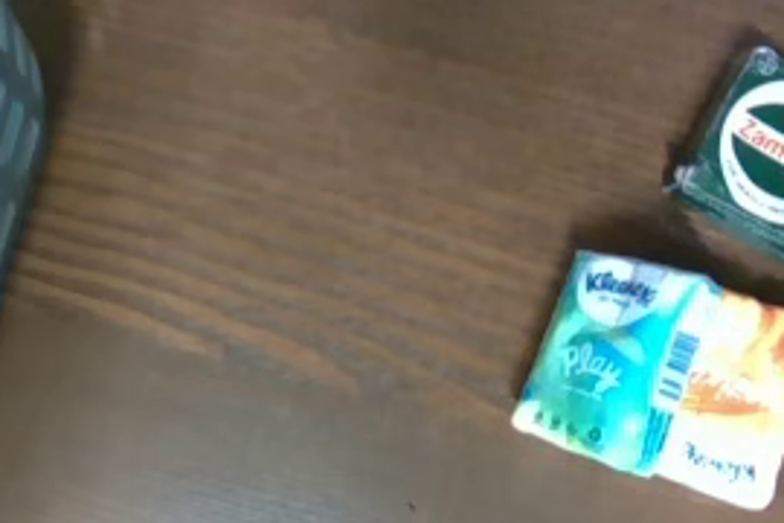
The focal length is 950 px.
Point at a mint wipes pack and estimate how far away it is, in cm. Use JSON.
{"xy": [608, 382], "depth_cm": 34.0}
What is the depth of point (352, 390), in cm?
38.2
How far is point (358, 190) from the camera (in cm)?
38.5
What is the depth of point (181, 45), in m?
0.39
